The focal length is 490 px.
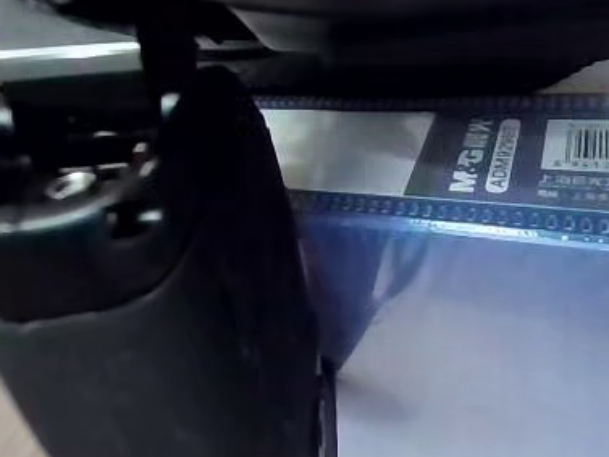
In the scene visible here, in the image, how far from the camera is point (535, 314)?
0.080 metres

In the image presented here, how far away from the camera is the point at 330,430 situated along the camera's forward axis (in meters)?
0.099

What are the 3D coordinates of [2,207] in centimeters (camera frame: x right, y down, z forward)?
(-3.0, -0.2, 5.1)

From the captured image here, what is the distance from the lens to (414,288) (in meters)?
0.086

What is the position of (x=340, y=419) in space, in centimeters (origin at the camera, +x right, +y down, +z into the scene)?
(0.9, 4.8, 12.4)

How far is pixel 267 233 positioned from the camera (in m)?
0.071

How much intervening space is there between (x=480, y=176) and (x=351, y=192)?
23 millimetres

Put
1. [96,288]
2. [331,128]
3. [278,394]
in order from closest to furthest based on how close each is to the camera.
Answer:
[96,288] → [278,394] → [331,128]

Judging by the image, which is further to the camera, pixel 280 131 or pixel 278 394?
pixel 280 131

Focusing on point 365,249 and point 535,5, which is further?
point 365,249

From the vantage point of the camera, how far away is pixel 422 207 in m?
0.080

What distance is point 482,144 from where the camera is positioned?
0.089 metres

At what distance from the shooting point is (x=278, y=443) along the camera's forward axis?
0.075 metres

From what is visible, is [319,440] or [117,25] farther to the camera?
[319,440]

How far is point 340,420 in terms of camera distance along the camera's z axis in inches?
4.91

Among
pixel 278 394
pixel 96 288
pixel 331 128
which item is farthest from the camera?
pixel 331 128

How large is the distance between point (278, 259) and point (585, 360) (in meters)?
0.058

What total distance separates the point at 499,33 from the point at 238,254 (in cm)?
4.5

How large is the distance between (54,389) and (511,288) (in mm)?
67

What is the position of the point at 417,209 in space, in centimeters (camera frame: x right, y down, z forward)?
(1.9, -0.3, 8.0)

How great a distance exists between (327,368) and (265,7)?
0.072 metres

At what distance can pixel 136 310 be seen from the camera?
0.053 metres

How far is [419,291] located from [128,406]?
49 mm
